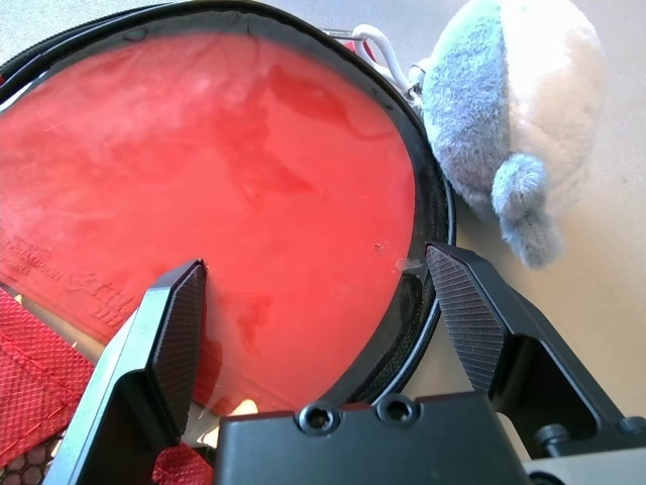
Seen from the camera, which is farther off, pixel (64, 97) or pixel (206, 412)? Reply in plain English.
pixel (64, 97)
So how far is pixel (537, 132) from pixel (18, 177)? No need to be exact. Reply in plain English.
~177 millimetres
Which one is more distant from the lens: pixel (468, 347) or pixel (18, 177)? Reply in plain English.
That would be pixel (18, 177).
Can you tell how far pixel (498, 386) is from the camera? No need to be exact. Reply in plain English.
Depth: 87 millimetres.
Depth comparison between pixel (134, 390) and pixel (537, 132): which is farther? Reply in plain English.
Pixel (537, 132) is the more distant one.
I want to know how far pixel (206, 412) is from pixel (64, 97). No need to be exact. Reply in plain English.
That's roughly 126 millimetres.
